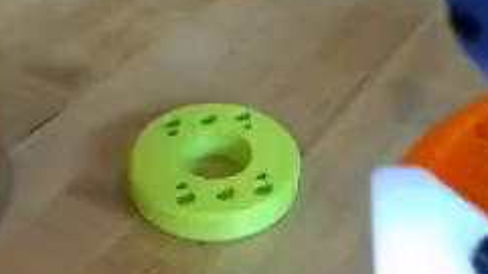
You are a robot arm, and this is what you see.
**Question:** How far should the jaws open to grab the lime-green disc located at (213, 171)?
(a) 8.5cm (b) 16.7cm
**Answer:** a

**Question:** How far from the camera would you say the lime-green disc located at (213, 171) is?
(a) 39.1cm (b) 20.4cm
**Answer:** a

